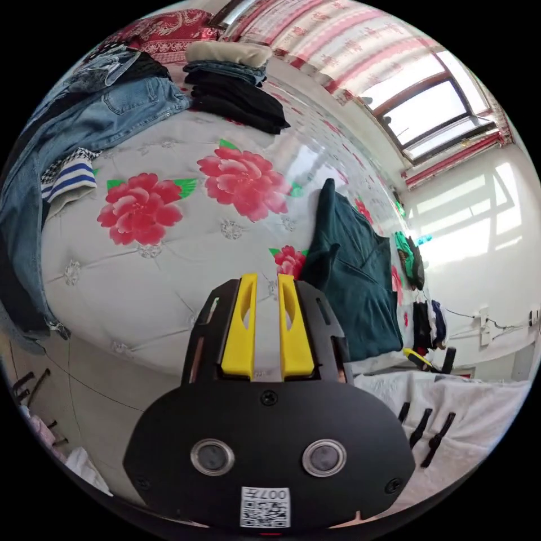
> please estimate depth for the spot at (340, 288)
~32cm.
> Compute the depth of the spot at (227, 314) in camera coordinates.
~8cm.
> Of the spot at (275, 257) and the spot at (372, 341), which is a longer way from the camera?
The spot at (372, 341).
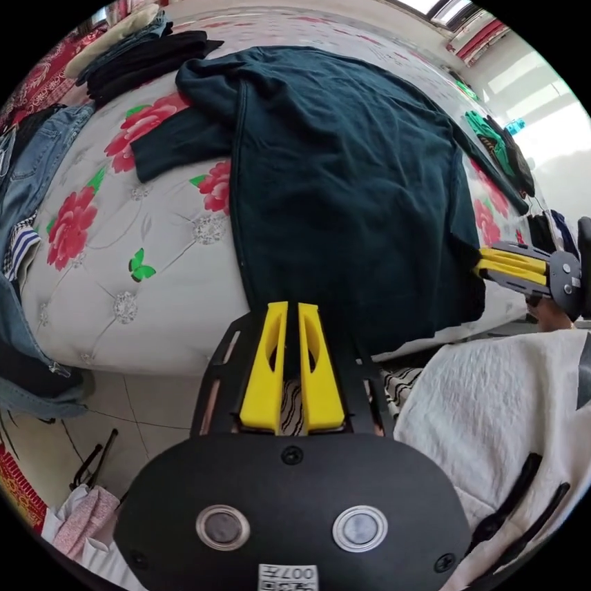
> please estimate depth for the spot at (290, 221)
~19cm.
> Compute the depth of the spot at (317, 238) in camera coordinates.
~19cm.
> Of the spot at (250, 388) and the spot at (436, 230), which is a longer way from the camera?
The spot at (436, 230).
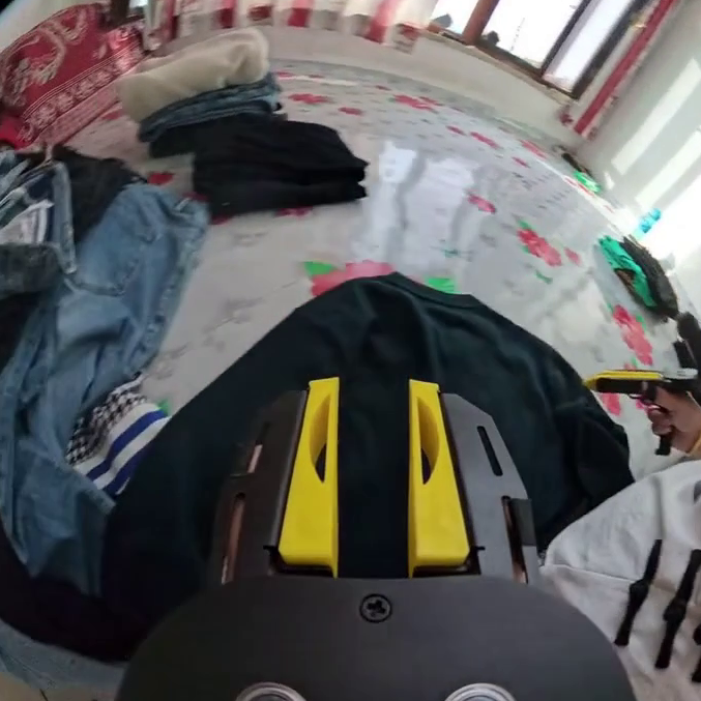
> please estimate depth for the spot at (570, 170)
~129cm.
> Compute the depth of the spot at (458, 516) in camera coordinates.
~6cm.
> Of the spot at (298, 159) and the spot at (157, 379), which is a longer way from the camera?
The spot at (298, 159).
